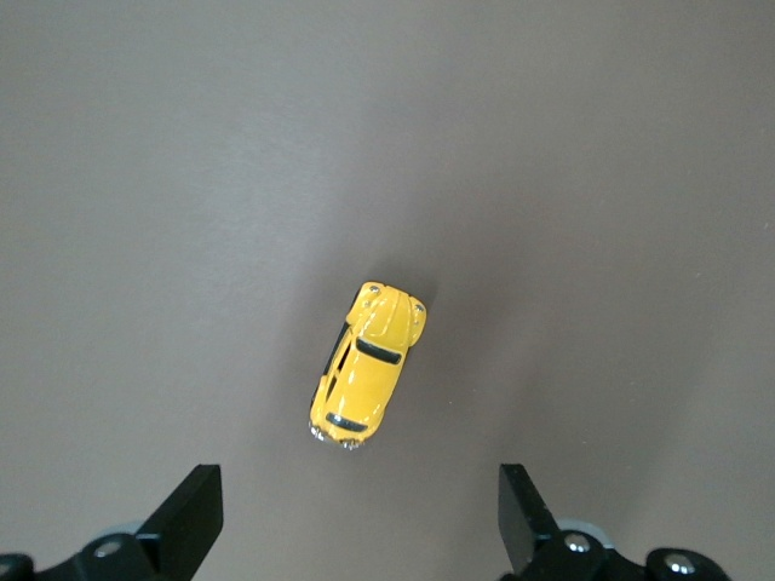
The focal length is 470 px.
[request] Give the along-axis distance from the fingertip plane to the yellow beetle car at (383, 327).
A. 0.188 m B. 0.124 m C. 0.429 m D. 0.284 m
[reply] B
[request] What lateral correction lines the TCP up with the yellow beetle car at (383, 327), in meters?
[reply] 0.005 m right
